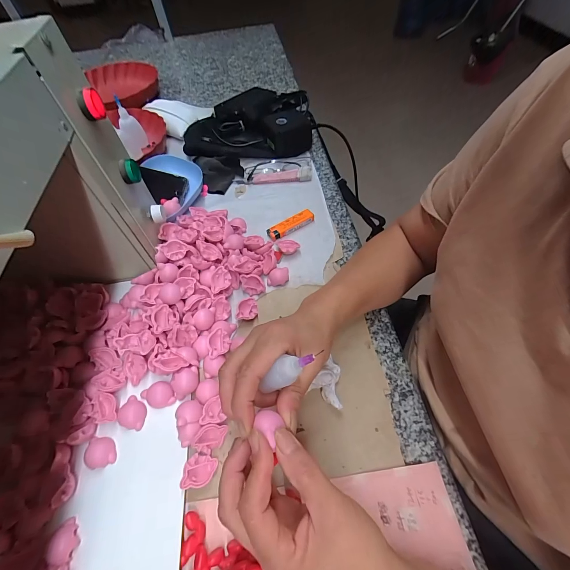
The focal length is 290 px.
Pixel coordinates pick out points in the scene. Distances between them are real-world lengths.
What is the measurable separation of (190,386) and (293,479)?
0.599 feet

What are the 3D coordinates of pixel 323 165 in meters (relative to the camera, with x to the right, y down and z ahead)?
(0.075, -0.236, 0.576)

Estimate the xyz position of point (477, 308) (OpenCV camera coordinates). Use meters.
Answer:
(0.165, 0.021, 0.252)

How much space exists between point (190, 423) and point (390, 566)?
0.690ft

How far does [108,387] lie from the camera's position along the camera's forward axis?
327mm

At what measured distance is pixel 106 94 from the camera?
0.880 meters

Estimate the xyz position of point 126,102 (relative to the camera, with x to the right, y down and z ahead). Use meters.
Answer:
(-0.418, -0.480, 0.772)

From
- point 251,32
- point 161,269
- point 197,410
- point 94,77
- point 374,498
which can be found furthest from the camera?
point 251,32

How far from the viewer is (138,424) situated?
0.314m

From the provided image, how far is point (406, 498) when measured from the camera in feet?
0.911

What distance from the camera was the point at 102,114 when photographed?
0.306m

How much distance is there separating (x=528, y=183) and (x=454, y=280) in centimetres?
9.4

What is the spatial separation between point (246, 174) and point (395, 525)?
0.556 meters

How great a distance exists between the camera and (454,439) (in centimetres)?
30.3

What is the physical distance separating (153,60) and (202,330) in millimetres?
1121

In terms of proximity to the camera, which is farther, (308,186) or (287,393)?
(308,186)

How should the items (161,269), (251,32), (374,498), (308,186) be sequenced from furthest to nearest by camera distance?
(251,32)
(308,186)
(161,269)
(374,498)

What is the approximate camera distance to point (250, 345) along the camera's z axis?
24.9cm

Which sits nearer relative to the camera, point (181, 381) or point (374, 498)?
point (374, 498)

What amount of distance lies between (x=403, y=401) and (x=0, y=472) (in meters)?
0.429

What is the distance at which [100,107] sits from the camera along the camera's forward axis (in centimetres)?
30.2

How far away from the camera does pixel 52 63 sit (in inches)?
10.35

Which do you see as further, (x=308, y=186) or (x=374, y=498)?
(x=308, y=186)
